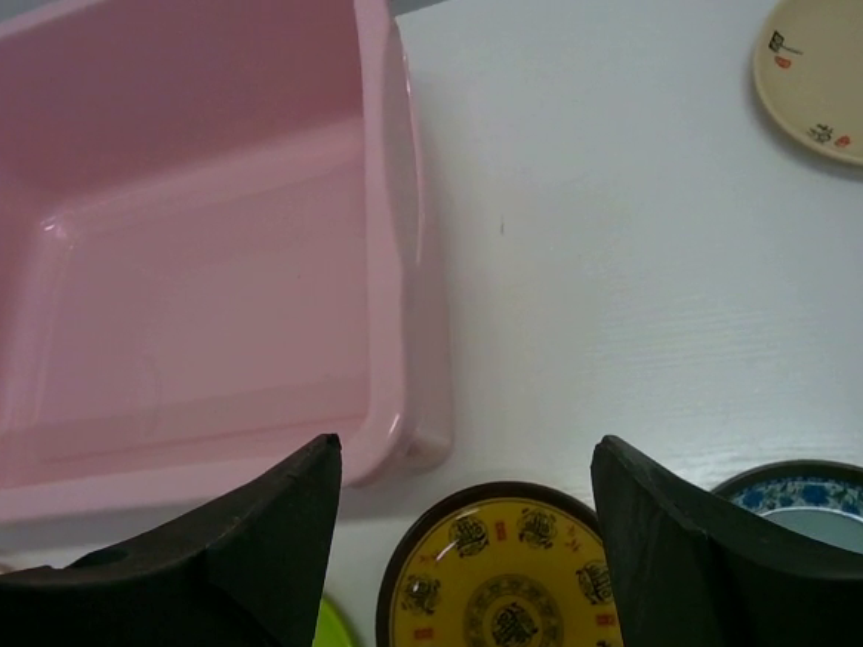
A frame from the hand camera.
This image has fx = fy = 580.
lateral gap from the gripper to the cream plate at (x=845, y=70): 23 cm to the right
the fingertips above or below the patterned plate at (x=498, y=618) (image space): above
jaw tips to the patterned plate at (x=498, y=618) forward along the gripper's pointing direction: 2 cm
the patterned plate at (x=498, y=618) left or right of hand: right
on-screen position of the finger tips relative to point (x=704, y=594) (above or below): above
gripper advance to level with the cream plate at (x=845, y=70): 28 cm
